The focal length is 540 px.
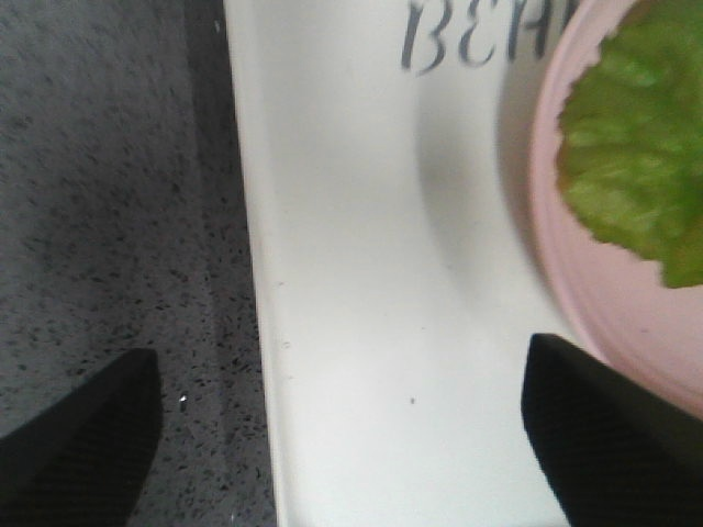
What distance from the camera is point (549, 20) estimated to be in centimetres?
20.9

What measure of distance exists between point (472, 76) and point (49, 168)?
0.157 metres

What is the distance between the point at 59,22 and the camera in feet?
0.648

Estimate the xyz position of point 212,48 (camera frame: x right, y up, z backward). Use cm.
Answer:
(-4.6, 7.1, -20.1)

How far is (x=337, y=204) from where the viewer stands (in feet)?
0.647

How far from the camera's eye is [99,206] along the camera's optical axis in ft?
0.631

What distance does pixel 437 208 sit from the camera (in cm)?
20.0

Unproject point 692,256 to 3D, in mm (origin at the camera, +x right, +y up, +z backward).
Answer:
(121, -6, -187)

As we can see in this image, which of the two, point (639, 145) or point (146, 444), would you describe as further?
point (639, 145)

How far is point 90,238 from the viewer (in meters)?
0.191

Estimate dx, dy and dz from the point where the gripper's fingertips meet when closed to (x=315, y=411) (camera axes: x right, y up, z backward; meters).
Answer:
(-0.008, -0.029, -0.068)

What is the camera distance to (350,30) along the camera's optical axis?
0.204 metres

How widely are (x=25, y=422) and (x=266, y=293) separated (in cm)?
9.0

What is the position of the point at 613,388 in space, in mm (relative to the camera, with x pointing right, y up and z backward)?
(47, -26, -94)

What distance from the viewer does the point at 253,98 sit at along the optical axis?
195mm

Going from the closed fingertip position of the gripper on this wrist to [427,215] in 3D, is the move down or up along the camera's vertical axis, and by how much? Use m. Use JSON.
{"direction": "up", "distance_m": 0.039}

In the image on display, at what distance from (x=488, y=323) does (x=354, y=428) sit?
2.40 inches

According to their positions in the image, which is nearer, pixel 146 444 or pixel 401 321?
pixel 146 444

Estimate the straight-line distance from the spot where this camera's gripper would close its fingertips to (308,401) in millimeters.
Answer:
74

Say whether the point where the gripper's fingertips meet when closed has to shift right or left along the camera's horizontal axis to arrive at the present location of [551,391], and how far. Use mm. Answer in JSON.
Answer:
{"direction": "right", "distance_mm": 38}

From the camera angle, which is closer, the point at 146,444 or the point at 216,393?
the point at 146,444

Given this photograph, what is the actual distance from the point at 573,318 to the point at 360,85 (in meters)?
0.111

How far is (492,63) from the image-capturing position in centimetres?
20.7

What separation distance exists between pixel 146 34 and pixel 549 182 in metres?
0.155

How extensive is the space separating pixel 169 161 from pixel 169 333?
0.061m
